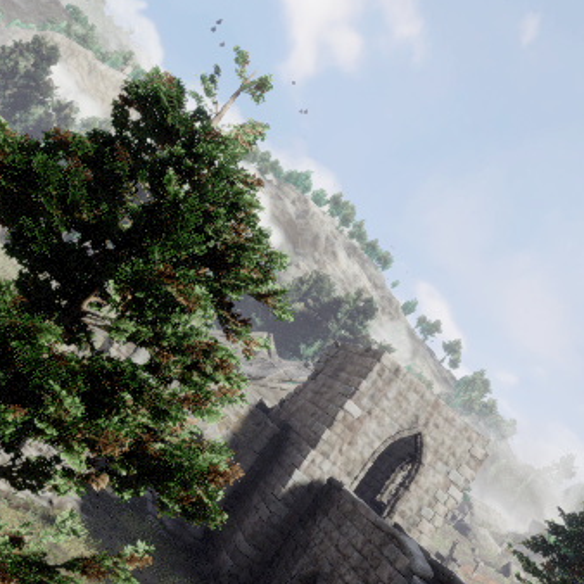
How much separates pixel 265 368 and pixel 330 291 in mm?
39947

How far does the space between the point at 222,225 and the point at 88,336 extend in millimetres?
3374

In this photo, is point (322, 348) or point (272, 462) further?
point (322, 348)

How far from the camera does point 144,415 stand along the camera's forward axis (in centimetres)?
662

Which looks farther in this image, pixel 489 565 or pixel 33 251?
pixel 489 565

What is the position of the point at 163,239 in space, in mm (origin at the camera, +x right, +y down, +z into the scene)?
(-1469, -575, 6292)

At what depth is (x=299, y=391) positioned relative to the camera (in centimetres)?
2286

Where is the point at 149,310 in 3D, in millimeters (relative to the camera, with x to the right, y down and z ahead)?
(-1627, 228, 6247)

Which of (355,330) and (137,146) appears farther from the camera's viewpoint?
(355,330)

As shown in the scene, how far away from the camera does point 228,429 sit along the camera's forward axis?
20.2 m

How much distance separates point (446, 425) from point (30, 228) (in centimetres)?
1722

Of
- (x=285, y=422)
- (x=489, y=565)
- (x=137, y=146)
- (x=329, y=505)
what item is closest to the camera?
(x=137, y=146)

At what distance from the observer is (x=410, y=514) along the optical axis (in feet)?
64.5

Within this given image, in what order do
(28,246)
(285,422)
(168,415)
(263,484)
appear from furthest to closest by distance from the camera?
(285,422) → (263,484) → (28,246) → (168,415)

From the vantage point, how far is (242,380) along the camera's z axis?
734 centimetres

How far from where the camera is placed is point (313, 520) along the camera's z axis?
695 inches

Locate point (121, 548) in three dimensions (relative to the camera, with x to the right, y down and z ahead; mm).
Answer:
(-5137, 7767, 16127)

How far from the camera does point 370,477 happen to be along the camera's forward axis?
24.8 metres

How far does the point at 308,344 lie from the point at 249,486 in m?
36.1

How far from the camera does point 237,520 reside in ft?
63.3

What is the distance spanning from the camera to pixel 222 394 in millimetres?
6792

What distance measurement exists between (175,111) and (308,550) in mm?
14548

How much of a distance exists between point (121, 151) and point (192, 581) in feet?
45.7
